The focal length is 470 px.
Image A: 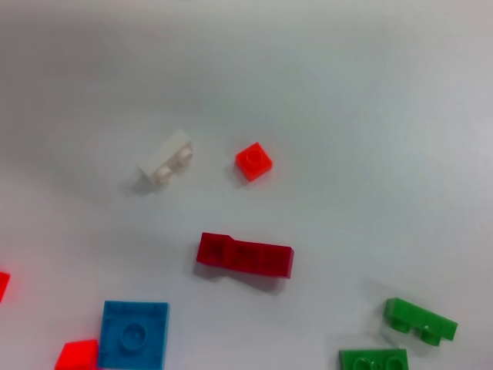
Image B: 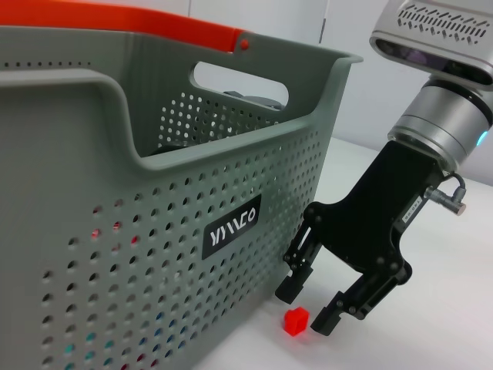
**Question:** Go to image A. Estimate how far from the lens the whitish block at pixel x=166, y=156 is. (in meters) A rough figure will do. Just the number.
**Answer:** 0.26

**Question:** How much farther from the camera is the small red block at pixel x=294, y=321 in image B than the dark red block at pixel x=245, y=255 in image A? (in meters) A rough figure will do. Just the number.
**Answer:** 0.10

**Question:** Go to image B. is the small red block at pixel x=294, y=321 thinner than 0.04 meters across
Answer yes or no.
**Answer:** yes

